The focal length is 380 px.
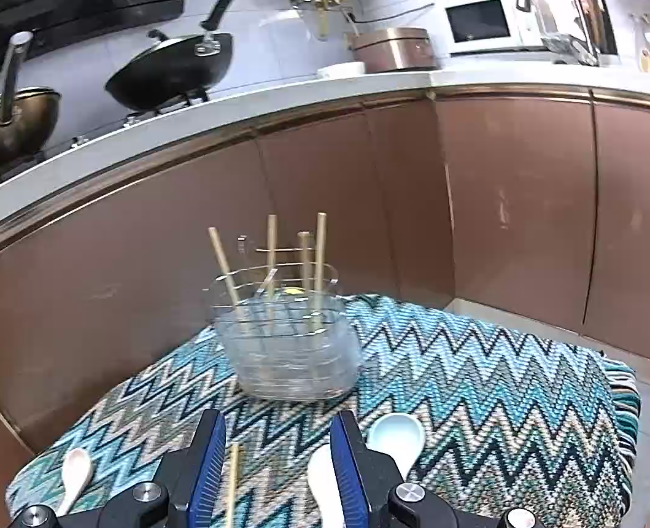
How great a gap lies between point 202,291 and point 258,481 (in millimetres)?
353

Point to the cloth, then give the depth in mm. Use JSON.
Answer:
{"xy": [483, 396], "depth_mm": 347}

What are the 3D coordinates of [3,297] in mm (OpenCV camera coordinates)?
(-420, 26, 367)

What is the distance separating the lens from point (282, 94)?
0.63m

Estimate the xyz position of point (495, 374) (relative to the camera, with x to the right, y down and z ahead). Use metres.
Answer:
(0.191, 0.113, 0.374)

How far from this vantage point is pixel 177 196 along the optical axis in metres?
0.54

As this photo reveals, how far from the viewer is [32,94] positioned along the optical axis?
48.3 cm

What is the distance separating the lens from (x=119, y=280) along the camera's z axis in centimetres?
48.8

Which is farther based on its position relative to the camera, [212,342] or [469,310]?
[469,310]

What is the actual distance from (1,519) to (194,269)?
0.57 metres

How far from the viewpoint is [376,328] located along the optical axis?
19.61 inches

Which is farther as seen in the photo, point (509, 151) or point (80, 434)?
point (509, 151)

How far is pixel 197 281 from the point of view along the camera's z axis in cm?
58.0

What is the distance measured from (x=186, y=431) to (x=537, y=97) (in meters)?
0.99

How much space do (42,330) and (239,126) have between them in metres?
0.44

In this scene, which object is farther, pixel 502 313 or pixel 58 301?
pixel 502 313

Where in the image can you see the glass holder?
(286, 335)

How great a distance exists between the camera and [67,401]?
0.44 meters

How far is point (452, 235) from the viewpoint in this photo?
3.724 feet
